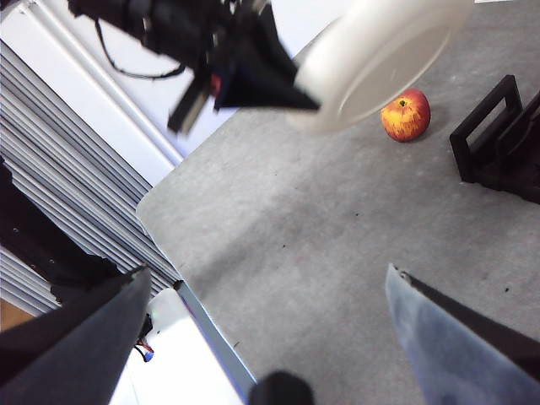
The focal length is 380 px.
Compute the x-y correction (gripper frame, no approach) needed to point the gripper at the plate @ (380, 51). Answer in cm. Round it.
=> Right by 8 centimeters; up by 7 centimeters.
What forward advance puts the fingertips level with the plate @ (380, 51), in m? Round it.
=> 0.20 meters.
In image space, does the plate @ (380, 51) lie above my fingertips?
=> Yes.
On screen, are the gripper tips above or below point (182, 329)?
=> Above.
